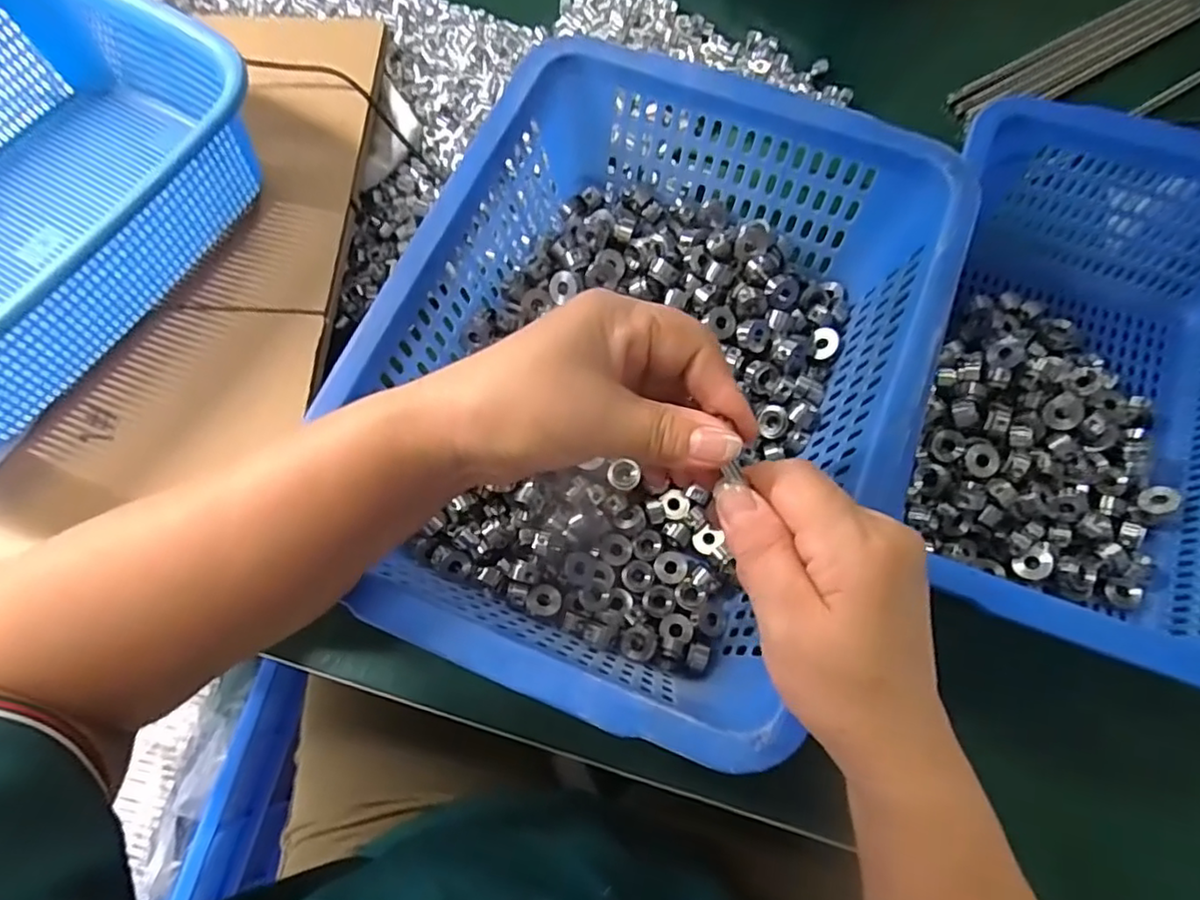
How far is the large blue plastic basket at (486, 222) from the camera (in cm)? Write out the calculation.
Edges: (790, 91), (522, 696)
Physical size ≈ 37.6 cm
Size in the image = √((790 − 522)² + (696 − 91)²) = 662 px
Focal length ≈ 640 px
Depth = focal length × physical size ÷ size in the image = 640 × 37.6 ÷ 662 = 36.4 cm
